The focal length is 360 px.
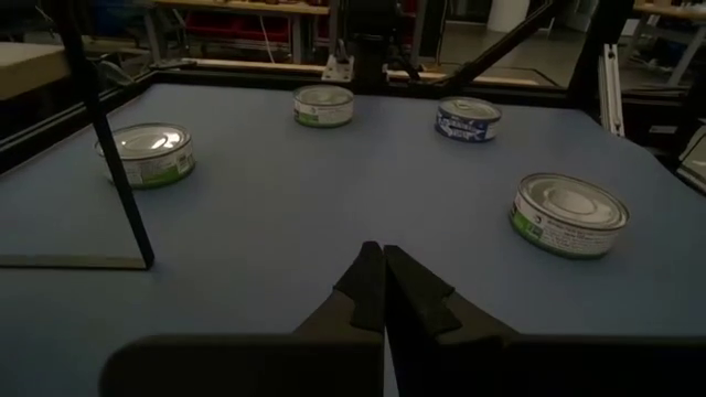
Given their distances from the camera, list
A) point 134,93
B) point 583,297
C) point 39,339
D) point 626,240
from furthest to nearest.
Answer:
point 134,93
point 626,240
point 583,297
point 39,339

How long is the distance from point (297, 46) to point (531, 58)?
120.80 inches

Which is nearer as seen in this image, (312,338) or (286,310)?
(312,338)

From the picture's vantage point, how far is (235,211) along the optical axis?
315mm

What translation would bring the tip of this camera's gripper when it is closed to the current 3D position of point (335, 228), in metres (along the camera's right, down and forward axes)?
(-0.027, 0.004, 0.193)

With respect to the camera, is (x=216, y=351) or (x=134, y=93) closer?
(x=216, y=351)

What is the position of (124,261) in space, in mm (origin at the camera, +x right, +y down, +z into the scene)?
(-166, 43, 254)

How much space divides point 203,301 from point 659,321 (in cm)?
30.5

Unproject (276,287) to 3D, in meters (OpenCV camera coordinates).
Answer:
(-0.054, 0.059, 0.246)

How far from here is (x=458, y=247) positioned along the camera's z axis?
29.2 cm

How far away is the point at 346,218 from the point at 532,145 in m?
0.305

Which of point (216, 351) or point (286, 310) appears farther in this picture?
point (286, 310)

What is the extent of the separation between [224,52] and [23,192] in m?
3.808

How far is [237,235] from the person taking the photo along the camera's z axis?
11.35 inches

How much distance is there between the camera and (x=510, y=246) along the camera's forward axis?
0.296 meters

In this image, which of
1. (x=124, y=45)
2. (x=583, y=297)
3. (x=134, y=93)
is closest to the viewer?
(x=583, y=297)

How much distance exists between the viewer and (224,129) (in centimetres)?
45.9

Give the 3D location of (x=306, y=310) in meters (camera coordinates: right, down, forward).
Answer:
(-0.032, 0.071, 0.231)

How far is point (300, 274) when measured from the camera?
25.7 cm

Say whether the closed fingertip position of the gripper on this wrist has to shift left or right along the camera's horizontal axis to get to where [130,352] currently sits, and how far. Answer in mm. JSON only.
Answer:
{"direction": "left", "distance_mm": 32}

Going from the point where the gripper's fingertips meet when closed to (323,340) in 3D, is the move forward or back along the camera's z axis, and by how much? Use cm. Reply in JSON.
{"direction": "back", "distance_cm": 7.4}

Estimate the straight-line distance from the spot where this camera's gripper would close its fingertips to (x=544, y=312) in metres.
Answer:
0.185

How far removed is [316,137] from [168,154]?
18.0 cm

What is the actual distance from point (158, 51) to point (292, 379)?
380.5 centimetres

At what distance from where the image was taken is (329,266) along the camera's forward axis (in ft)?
0.871

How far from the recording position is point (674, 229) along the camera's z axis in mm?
330

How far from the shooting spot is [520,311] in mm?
240
